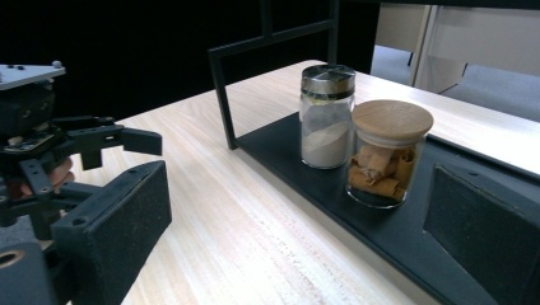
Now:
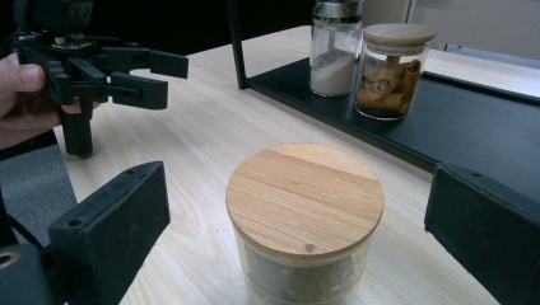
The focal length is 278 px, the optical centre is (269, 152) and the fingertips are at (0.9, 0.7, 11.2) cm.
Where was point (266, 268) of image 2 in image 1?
out of view
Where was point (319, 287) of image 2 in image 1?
out of view
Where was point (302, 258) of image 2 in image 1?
out of view
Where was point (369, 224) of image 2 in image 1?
out of view
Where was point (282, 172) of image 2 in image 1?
out of view
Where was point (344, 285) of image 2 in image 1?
out of view
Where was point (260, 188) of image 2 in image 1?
out of view
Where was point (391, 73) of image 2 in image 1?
[383, 161]
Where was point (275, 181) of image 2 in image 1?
out of view
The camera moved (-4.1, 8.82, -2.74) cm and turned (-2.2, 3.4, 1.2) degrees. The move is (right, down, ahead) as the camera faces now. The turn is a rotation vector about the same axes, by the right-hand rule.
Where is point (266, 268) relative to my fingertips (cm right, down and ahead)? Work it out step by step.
In image 1: out of view, so can't triangulate
Depth ≈ 12.6 cm
Right of the camera = (x − centre x) × depth / focal length = (266 − 269) × 12.6 / 278 = -0.1 cm
Down from the camera = (y − centre y) × depth / focal length = (268 − 152) × 12.6 / 278 = 5.3 cm
Offset = (right, down, depth) − fingertips = (-0.1, 5.3, 12.6) − (0.9, 0.7, 11.2) = (-1.0, 4.6, 1.4) cm
Is that point where the fingertips would close? no
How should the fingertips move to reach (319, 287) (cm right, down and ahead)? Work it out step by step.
In image 1: out of view, so can't triangulate
Depth ≈ 12.5 cm
Right of the camera = (x − centre x) × depth / focal length = (319 − 269) × 12.5 / 278 = 2.2 cm
Down from the camera = (y − centre y) × depth / focal length = (287 − 152) × 12.5 / 278 = 6.1 cm
Offset = (right, down, depth) − fingertips = (2.2, 6.1, 12.5) − (0.9, 0.7, 11.2) = (1.3, 5.4, 1.3) cm
Is that point where the fingertips would close? no
